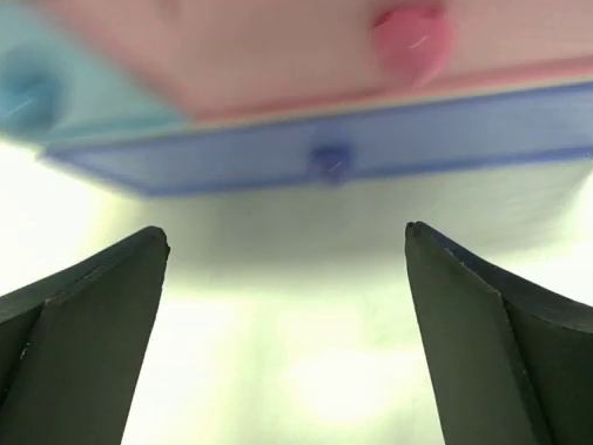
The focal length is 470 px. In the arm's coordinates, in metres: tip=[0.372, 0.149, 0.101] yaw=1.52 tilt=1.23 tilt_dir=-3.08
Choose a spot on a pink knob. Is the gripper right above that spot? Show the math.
Pink knob: at (408, 42)
Going straight down, the gripper lands at: (341, 266)
Error right in the picture ≈ 0.047 m
Error up in the picture ≈ 0.025 m
Picture right, in the arm's axes = (cos(yaw), sin(yaw)) = (cos(1.52), sin(1.52)) = (0.051, 0.999)
Picture up, in the arm's axes = (-sin(yaw), cos(yaw)) = (-0.999, 0.051)
Move = error right × picture right + error up × picture up = 0.047 × (0.051, 0.999) + 0.025 × (-0.999, 0.051) = (-0.023, 0.048) m
New position = tip + move = (0.372, 0.149) + (-0.023, 0.048) = (0.349, 0.197) m
Length of the move = √((-0.023)² + 0.048²) = 0.053 m
Lined up (within 0.02 m)? 0.053 ≥ 0.02, so no
